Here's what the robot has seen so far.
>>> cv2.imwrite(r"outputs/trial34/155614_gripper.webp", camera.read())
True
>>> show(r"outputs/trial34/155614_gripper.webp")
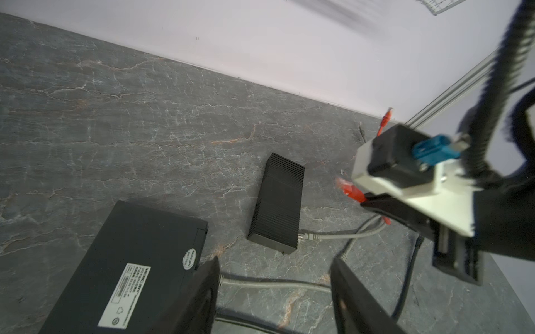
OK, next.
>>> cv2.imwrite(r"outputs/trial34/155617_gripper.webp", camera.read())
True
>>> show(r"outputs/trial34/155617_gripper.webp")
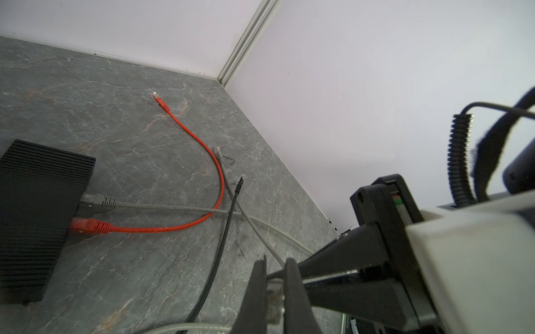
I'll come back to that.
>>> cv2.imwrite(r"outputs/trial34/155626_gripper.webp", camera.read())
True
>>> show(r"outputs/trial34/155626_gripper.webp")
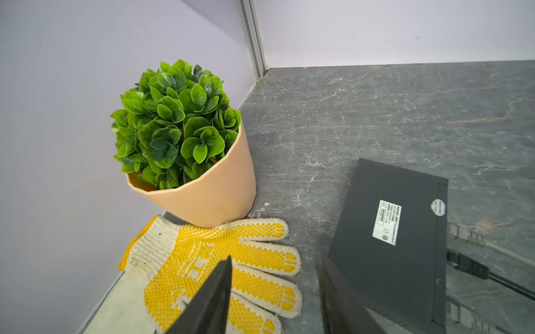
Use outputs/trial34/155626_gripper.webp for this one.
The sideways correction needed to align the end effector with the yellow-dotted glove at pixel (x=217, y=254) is 0.068 metres left.
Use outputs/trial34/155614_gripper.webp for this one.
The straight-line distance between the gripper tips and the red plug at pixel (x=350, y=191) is 0.162 metres.
